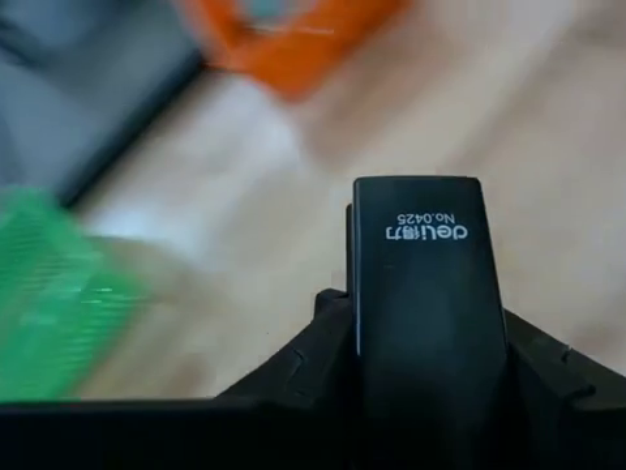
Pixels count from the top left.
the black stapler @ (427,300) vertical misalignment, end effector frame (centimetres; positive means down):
-1.7
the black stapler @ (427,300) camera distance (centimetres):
8.1
